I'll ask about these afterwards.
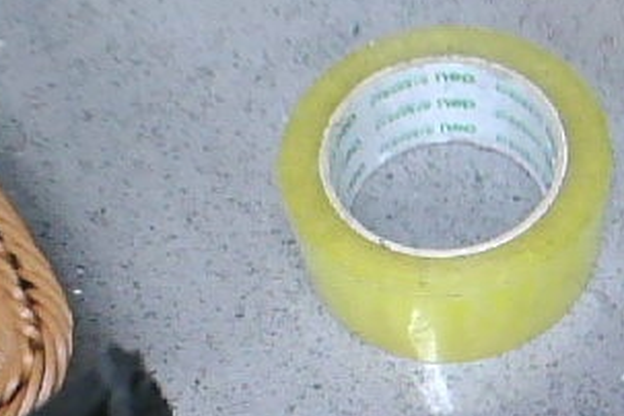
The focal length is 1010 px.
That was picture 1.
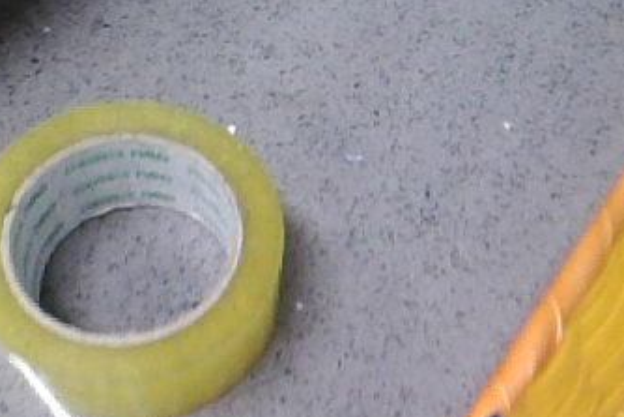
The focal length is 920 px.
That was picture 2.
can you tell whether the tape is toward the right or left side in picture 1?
Right

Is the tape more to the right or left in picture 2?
Left

